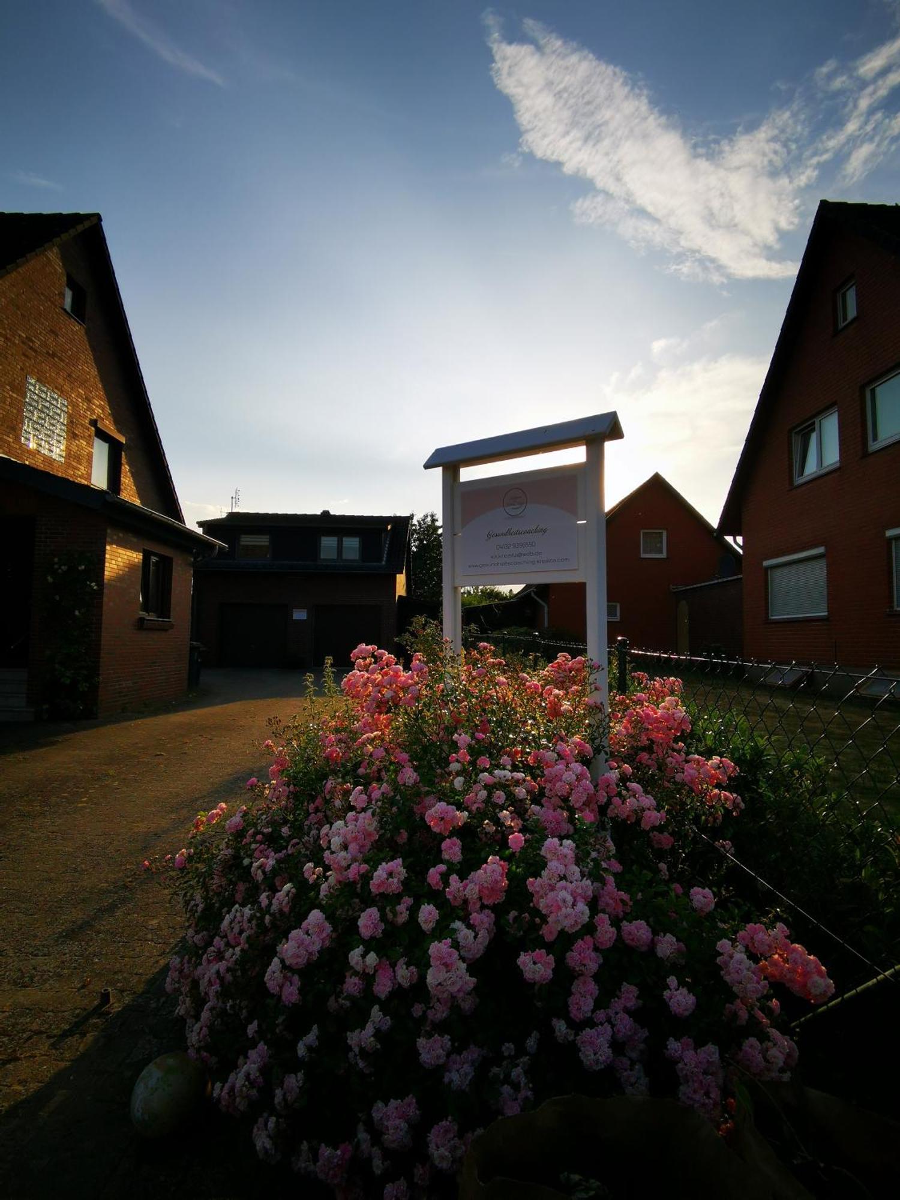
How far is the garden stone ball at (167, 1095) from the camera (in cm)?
192.9
